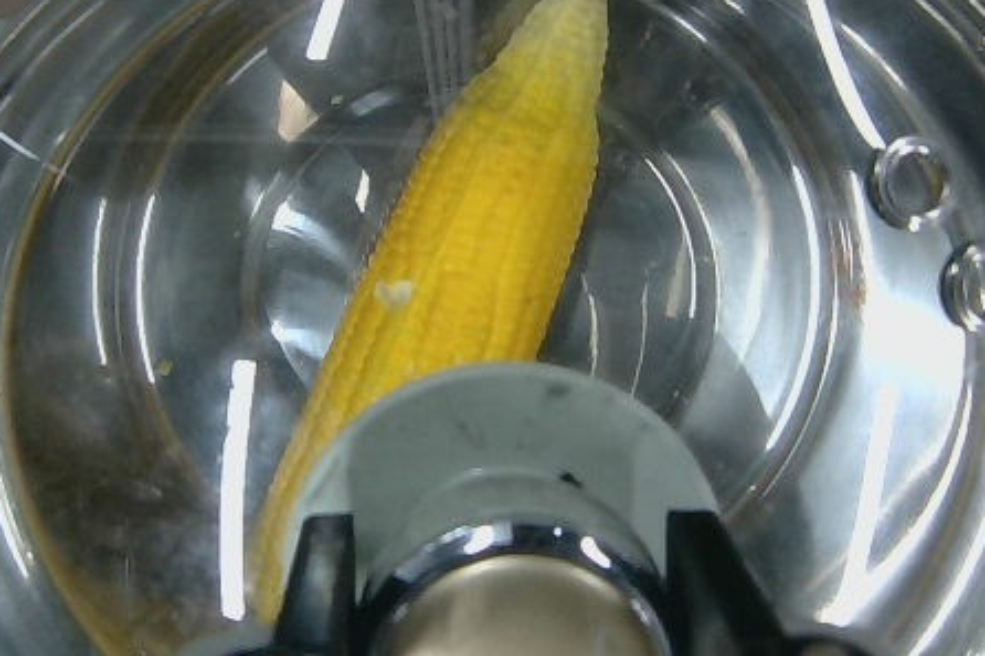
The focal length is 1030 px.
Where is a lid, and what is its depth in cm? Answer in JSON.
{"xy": [853, 266], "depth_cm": 25.1}
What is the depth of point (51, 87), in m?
0.192
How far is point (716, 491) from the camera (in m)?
0.282
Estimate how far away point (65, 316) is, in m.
0.226
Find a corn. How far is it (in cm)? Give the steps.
Location: (460, 286)
Edges: (364, 270), (535, 353)
Apparent size = sqrt((535 - 364)^2 + (353 - 270)^2) = 190 px
True size: about 4.6 cm
Depth = focal length * true size / apparent size = 1030 * 4.6 / 190 = 24.9 cm
